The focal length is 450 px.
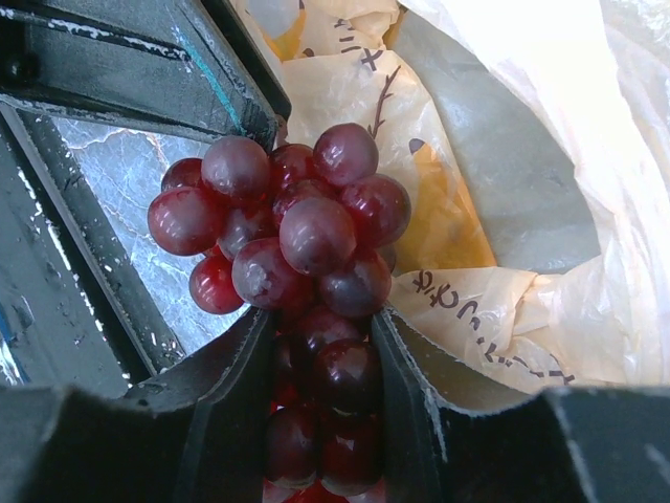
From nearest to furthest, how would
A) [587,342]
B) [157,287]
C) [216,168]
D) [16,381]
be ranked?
[216,168], [587,342], [157,287], [16,381]

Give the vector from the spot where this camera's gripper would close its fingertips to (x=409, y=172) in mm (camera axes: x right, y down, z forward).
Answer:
(33, -49, 29)

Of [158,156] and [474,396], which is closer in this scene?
[474,396]

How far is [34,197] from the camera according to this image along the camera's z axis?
0.876 ft

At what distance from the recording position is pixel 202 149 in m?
0.23

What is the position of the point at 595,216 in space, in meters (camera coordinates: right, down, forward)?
(0.091, -0.012, 0.158)

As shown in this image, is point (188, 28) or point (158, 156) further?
point (158, 156)

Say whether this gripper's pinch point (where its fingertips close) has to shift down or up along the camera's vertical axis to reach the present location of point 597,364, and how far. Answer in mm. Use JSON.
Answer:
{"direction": "down", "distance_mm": 19}

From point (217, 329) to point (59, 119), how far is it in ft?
0.56

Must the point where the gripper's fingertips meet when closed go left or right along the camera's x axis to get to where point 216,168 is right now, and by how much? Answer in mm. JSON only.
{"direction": "left", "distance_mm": 29}

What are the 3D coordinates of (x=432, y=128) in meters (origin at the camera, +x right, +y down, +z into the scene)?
(0.038, -0.048, 0.178)

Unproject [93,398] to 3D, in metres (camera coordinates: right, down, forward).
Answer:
(-0.019, 0.012, 0.035)

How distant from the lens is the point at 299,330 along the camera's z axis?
0.401 feet

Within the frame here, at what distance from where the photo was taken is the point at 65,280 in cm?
25.1

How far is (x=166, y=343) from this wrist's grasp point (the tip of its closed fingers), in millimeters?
118

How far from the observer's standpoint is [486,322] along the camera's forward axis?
0.15 meters

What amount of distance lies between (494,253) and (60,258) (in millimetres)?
232

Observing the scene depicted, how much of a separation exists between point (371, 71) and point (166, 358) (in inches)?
6.65

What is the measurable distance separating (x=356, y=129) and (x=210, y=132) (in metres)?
0.05

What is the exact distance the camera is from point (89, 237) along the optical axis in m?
0.26

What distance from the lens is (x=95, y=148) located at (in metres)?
0.26

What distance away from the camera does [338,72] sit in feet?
0.59

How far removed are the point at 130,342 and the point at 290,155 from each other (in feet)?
0.53

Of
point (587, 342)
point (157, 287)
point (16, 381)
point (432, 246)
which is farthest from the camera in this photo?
point (16, 381)

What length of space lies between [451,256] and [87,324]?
195mm

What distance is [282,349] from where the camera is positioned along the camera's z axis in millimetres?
123
